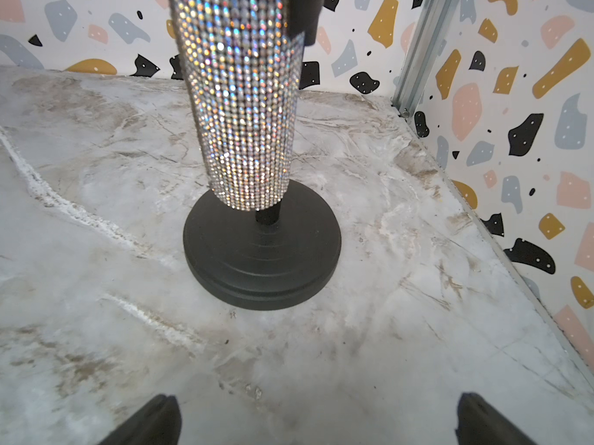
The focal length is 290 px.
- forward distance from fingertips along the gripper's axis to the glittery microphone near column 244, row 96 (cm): 4
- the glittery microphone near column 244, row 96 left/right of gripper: left
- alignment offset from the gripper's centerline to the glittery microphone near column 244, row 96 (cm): 2 left, then 9 up
